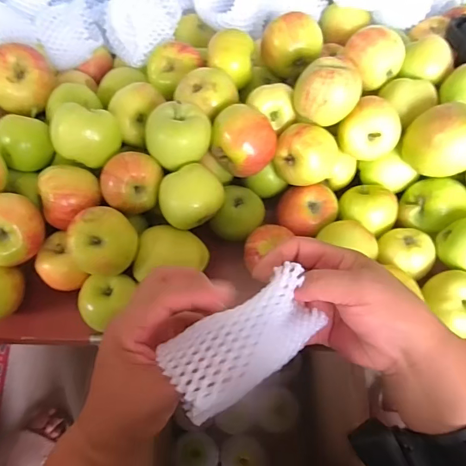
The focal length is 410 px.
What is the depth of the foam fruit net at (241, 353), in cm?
26.5
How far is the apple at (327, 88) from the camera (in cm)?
39.5
